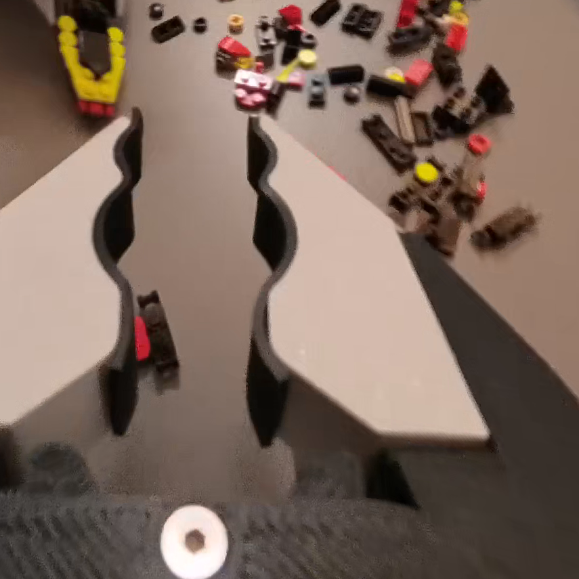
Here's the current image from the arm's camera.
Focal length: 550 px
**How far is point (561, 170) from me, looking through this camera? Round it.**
About 24 centimeters

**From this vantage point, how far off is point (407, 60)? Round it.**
About 26 centimeters

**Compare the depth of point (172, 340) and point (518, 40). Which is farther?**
Point (518, 40)

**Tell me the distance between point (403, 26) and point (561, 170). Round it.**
About 10 centimeters

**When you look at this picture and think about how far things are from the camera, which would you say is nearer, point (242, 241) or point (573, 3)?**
Point (242, 241)

